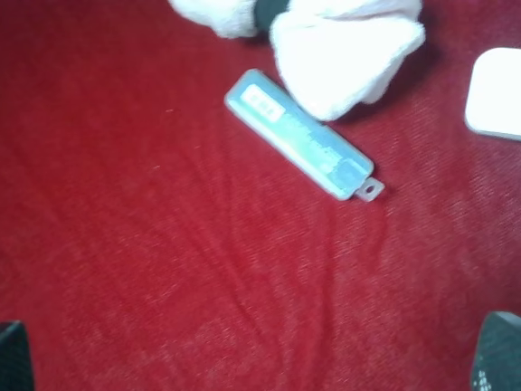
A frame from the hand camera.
Operator: What does the pale blue case measure across? Roughly is fine.
Robot: 0.04m
Operator: Please report the distance between the lens and the pale blue case. Roughly is fine.
Robot: 0.42m
Operator: How long does the pale blue case measure from end to end? Roughly is fine.
Robot: 0.14m
Operator: Where along the depth axis is the towel, counting from the camera? Roughly is fine.
Robot: 0.37m
